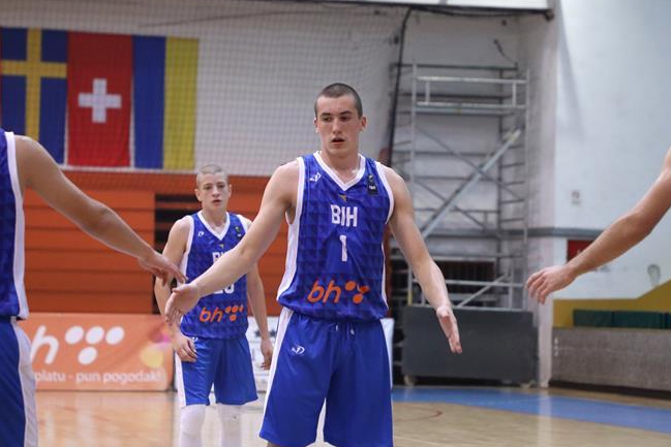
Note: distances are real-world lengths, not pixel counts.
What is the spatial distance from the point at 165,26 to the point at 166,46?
414mm

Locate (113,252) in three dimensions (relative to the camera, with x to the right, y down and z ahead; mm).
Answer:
(-4035, 525, 22077)

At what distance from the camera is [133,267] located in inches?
863

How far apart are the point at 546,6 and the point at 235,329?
15.8m

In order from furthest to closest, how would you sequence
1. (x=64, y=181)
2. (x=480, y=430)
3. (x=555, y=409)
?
(x=555, y=409) > (x=480, y=430) > (x=64, y=181)

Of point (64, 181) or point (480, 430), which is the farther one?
point (480, 430)

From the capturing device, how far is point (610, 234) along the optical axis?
5086 millimetres

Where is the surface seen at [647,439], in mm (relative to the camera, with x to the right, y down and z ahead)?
(3477, 2407, 13487)

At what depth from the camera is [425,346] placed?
22365 mm

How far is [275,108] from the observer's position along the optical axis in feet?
75.2

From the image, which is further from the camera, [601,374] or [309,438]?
[601,374]

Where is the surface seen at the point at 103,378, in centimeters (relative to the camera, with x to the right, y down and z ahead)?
(-371, 249, 1950)

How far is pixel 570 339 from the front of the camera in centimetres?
2218

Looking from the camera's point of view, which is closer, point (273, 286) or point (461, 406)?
point (461, 406)

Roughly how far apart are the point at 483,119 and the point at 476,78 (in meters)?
1.63

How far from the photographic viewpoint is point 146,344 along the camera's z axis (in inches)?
779

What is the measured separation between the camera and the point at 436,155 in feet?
78.0

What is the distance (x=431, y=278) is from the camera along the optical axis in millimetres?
5489

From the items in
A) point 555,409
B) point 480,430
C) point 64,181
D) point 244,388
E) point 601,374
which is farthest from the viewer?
point 601,374

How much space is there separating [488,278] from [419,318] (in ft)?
7.50

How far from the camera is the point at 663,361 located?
19.6 metres

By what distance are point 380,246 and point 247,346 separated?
10.1ft

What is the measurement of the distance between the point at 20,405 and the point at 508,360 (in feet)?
62.0
